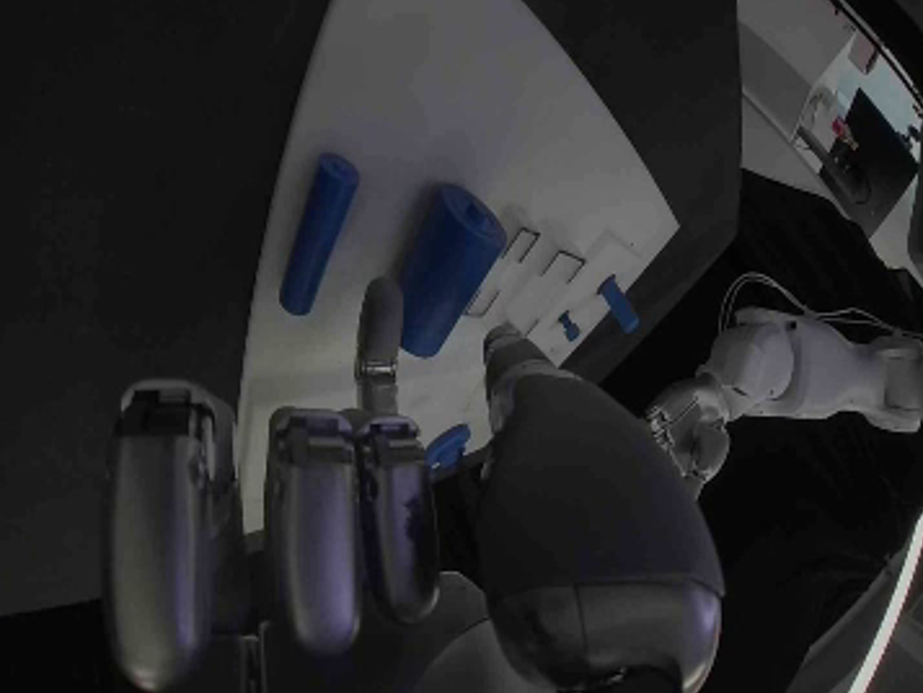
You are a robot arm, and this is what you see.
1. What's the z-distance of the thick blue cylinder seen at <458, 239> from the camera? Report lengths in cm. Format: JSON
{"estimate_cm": 13.0}
